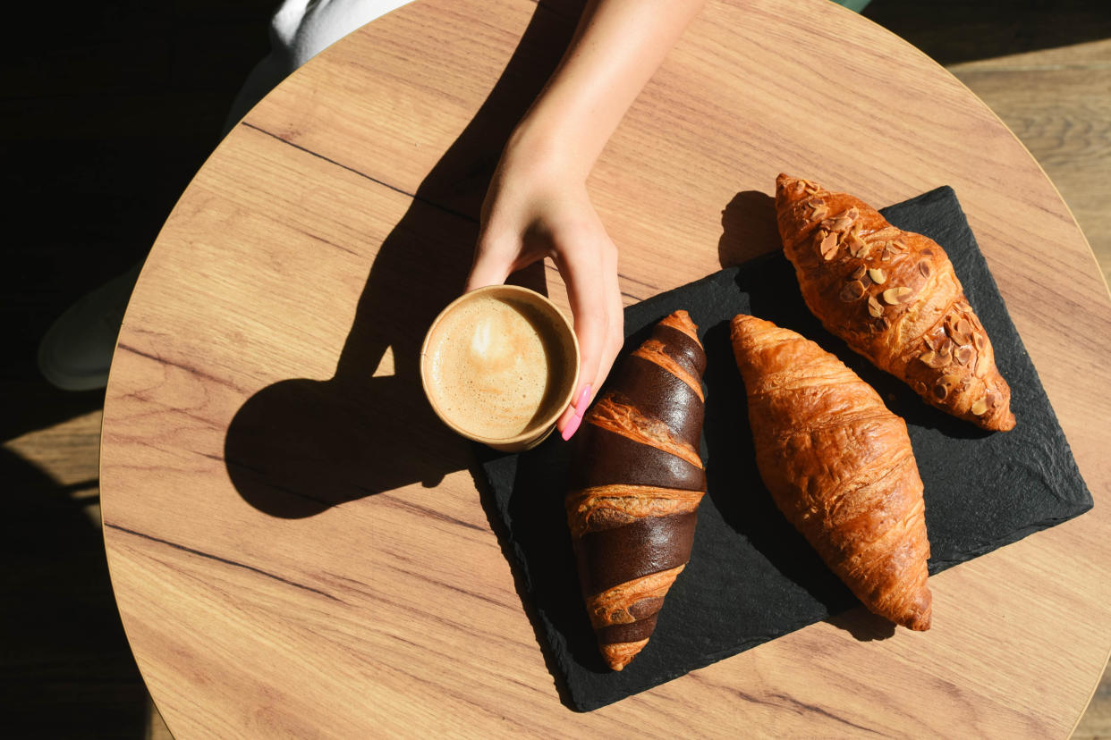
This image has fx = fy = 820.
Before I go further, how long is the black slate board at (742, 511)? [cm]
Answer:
29.2
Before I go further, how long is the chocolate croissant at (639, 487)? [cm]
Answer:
17.7
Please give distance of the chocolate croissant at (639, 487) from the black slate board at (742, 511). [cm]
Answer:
6.6
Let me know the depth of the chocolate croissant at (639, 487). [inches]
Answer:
15.9
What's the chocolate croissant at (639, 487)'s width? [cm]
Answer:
6.4
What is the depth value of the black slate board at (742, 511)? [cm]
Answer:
43.2
